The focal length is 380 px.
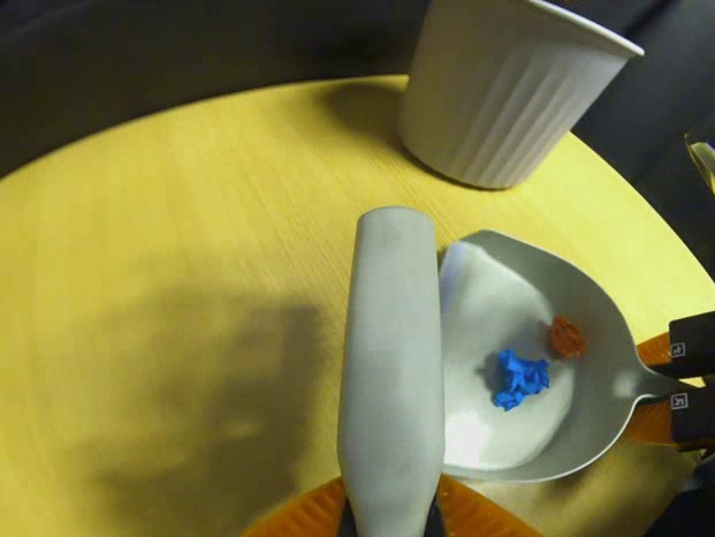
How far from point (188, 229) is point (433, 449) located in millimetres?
250

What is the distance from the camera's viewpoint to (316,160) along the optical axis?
0.319 m

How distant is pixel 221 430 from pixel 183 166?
26.3 cm

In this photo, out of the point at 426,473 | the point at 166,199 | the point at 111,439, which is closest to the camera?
the point at 426,473

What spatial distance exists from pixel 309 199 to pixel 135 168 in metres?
0.191

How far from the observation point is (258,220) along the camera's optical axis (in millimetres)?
277

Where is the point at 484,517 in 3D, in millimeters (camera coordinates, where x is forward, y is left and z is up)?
(88, -40, -91)

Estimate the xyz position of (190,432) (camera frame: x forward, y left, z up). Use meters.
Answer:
(0.185, 0.104, -0.108)

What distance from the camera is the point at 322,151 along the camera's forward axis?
1.072 ft

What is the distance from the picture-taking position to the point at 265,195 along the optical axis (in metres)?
0.292

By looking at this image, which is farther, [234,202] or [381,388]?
[234,202]

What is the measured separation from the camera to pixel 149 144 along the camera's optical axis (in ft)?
1.079

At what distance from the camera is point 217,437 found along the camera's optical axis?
18.6 cm

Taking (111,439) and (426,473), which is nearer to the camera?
(426,473)

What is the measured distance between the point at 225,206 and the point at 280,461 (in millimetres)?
218

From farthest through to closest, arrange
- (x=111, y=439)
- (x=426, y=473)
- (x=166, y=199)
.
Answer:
(x=166, y=199) > (x=111, y=439) > (x=426, y=473)

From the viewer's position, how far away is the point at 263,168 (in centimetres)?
31.1

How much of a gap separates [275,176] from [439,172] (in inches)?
5.83

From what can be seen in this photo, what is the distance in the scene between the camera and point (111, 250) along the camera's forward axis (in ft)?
0.834

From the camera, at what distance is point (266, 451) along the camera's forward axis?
185 mm

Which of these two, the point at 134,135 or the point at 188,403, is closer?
the point at 188,403

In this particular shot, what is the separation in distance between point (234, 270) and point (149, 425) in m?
0.133

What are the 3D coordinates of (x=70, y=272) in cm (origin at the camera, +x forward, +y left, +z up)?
(24.0, 24.0, 0.6)
